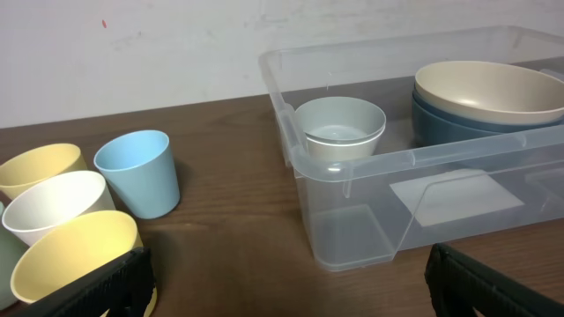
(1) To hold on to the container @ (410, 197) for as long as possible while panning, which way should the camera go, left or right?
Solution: right
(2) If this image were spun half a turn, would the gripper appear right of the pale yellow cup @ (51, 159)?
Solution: no
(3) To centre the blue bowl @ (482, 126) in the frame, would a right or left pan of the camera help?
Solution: right
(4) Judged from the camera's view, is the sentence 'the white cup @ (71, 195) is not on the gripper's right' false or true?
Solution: true
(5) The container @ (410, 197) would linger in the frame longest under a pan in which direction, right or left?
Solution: right
